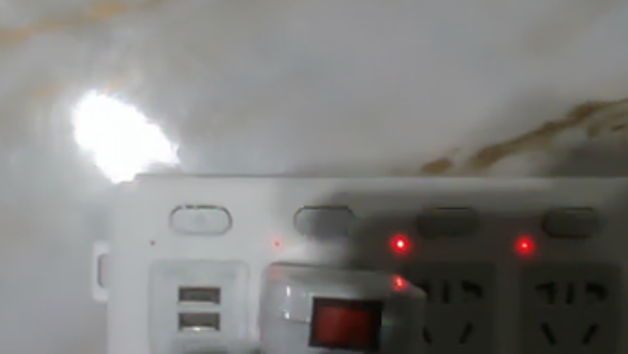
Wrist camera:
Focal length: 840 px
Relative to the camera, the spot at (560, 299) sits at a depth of 29.2 cm.
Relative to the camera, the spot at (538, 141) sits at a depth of 32.3 cm.
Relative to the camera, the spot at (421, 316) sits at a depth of 22.6 cm.
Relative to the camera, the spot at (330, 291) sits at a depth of 22.1 cm.
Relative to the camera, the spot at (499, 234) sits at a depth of 28.9 cm.
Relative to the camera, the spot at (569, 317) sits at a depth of 29.2 cm.
